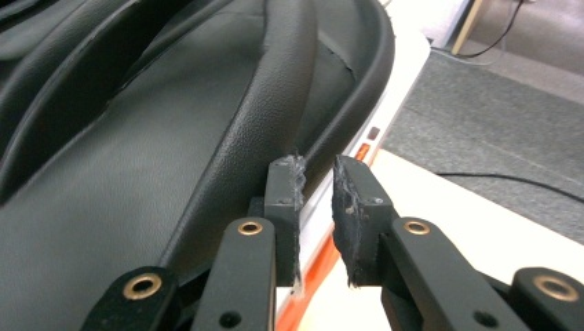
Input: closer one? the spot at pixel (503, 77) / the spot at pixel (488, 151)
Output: spot at pixel (488, 151)
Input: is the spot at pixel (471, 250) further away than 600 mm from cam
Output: No.
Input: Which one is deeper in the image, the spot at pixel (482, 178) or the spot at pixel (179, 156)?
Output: spot at pixel (482, 178)
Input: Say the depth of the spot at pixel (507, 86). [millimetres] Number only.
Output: 1237
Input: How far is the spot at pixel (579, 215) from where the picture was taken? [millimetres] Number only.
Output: 938
